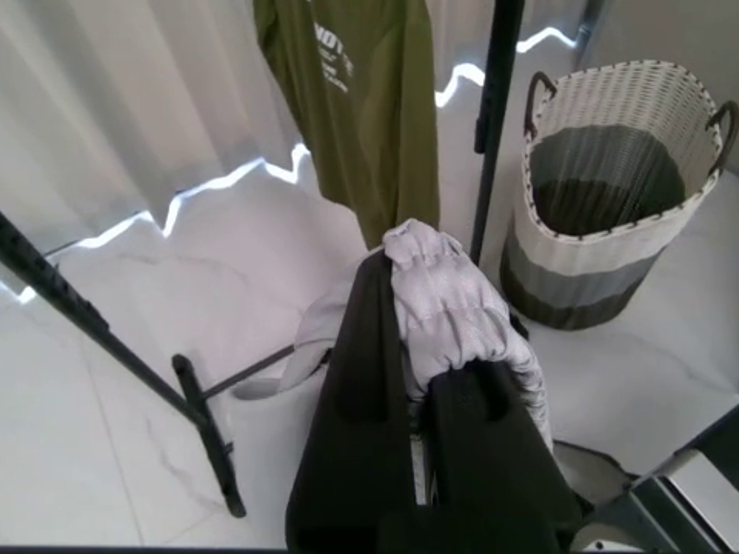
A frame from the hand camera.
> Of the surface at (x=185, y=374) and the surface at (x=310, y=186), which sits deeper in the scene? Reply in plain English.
It's the surface at (x=310, y=186).
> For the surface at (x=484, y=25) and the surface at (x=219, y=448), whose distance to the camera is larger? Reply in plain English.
The surface at (x=484, y=25) is the farther one.
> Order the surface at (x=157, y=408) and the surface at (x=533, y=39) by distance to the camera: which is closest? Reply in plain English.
Going with the surface at (x=157, y=408).
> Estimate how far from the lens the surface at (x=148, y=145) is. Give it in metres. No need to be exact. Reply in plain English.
I'd say 1.4 m.
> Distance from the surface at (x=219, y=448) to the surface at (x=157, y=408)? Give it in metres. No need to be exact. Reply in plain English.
Around 0.2 m.
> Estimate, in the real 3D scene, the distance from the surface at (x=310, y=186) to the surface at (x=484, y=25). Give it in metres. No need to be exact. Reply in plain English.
Estimated: 0.8 m.
